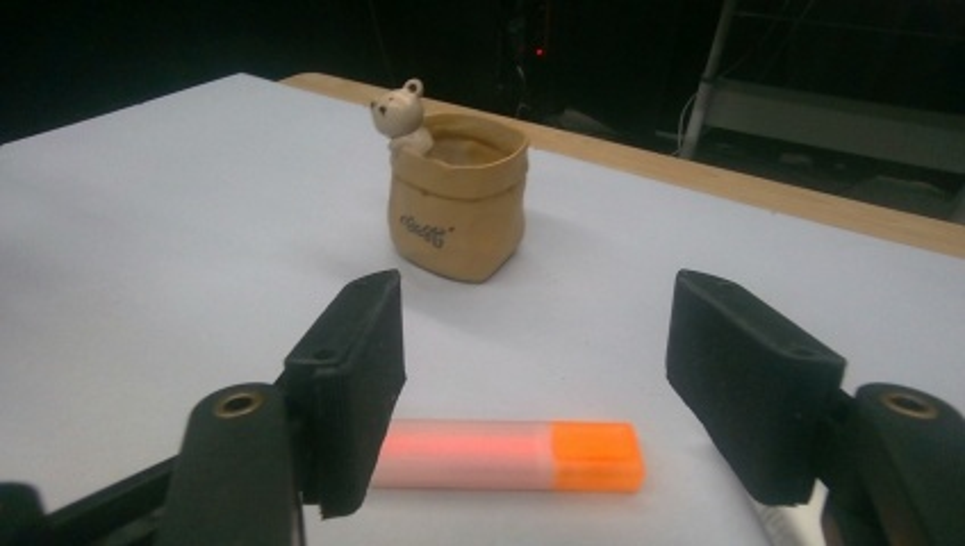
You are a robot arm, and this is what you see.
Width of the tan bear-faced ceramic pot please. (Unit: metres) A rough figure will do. around 0.08 m
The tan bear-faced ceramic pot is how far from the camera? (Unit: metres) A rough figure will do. around 0.27 m
